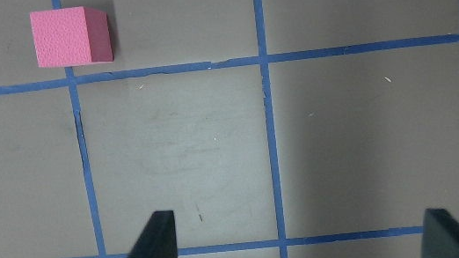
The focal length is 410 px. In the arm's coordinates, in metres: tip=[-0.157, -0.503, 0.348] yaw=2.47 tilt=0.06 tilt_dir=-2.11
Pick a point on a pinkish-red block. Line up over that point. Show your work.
Pinkish-red block: at (71, 36)
Going straight down, the gripper lands at: (287, 105)
Offset right in the picture ≈ -0.233 m
Offset up in the picture ≈ 0.086 m
Picture right, in the arm's axes = (cos(yaw), sin(yaw)) = (cos(2.47), sin(2.47)) = (-0.783, 0.622)
Picture up, in the arm's axes = (-sin(yaw), cos(yaw)) = (-0.622, -0.783)
Move = offset right × picture right + offset up × picture up = -0.233 × (-0.783, 0.622) + 0.086 × (-0.622, -0.783) = (0.129, -0.212) m
Goal = tip + move = (-0.157, -0.503) + (0.129, -0.212) = (-0.028, -0.715) m
Length of the move = √(0.129² + (-0.212)²) = 0.248 m
Lined up already (within 0.02 m)? 0.248 ≥ 0.02, so no
